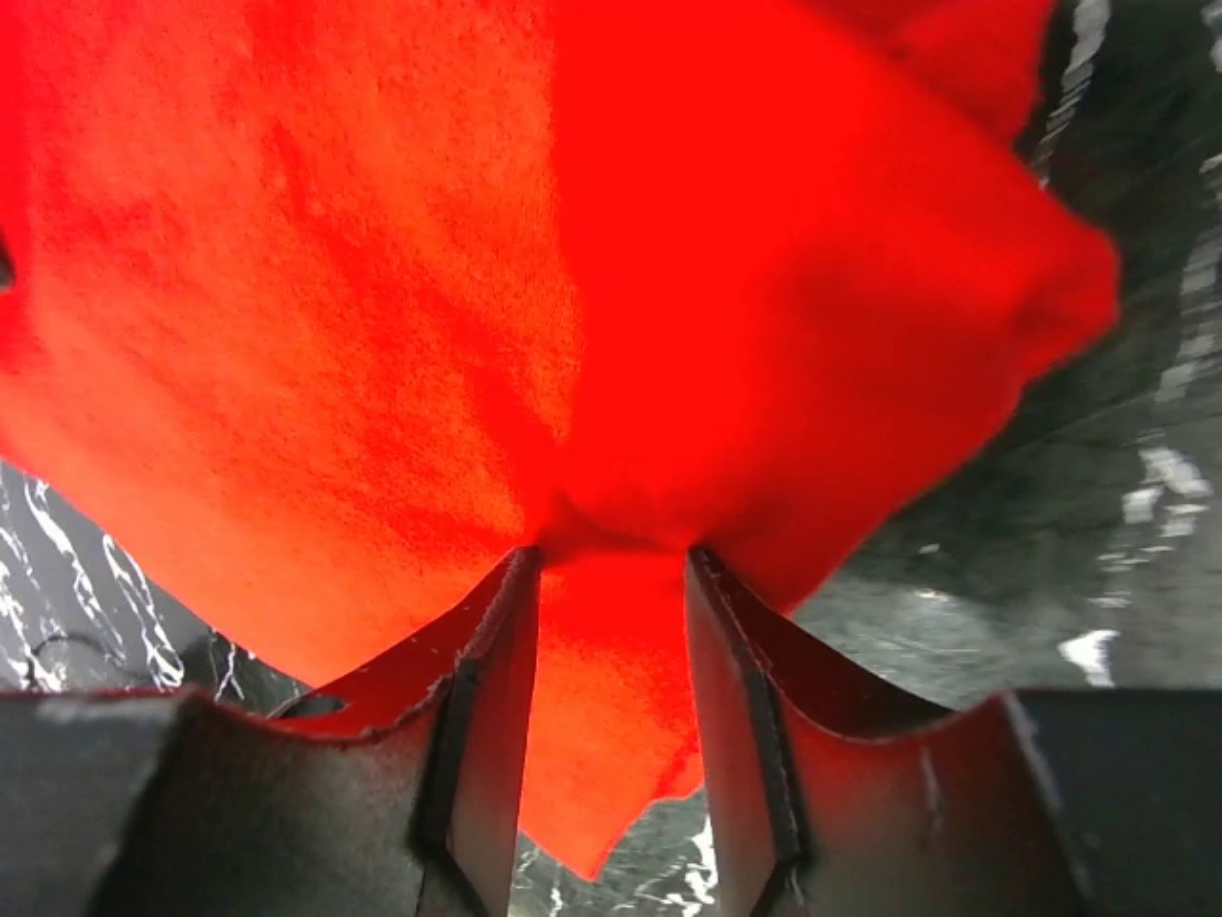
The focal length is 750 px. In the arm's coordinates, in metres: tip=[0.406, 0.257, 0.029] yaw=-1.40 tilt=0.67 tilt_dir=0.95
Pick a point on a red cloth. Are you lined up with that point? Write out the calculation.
Red cloth: at (405, 291)
Spot straight below the gripper: (609, 564)
Gap right in the image: about -0.040 m
Gap up in the image: about 0.052 m
Image right, in the arm's axes = (cos(yaw), sin(yaw)) = (cos(-1.40), sin(-1.40)) = (0.170, -0.985)
Image up, in the arm's axes = (-sin(yaw), cos(yaw)) = (0.985, 0.170)
Move = gap right * image right + gap up * image up = -0.040 * (0.170, -0.985) + 0.052 * (0.985, 0.170) = (0.044, 0.048) m
New position = tip + move = (0.406, 0.257) + (0.044, 0.048) = (0.450, 0.305) m
Length of the move = sqrt(0.044^2 + 0.048^2) = 0.065 m
Lined up (within 0.02 m)? 0.065 >= 0.02, so no
